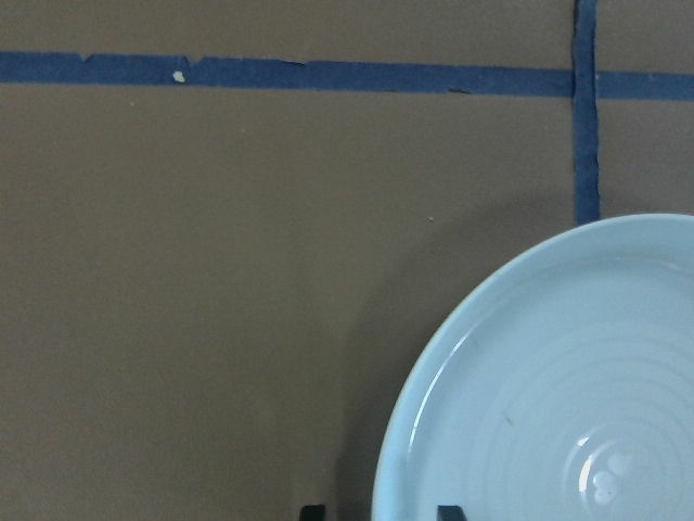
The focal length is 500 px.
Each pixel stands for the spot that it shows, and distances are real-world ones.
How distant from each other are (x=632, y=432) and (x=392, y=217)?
0.368 feet

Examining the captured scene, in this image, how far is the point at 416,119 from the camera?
173 mm

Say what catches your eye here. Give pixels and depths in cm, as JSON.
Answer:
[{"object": "plate", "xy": [564, 392], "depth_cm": 17.2}]

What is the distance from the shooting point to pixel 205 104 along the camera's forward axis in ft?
0.54

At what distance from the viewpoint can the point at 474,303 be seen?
0.547 feet

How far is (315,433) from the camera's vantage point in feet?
0.56

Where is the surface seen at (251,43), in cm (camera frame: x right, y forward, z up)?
(-3.2, 16.7, 7.2)

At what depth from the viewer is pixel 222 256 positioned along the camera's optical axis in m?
0.17

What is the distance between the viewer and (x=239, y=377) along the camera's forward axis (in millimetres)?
167

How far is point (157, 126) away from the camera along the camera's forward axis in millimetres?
163

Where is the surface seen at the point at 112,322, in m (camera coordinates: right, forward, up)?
(-0.075, 0.162, -0.019)

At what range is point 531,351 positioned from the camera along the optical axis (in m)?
0.17

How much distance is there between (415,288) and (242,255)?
6.0 centimetres

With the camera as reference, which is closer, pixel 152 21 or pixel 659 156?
pixel 152 21

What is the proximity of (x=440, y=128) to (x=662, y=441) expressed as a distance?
0.13 meters

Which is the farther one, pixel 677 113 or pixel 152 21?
pixel 677 113

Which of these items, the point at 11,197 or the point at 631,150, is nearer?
the point at 11,197
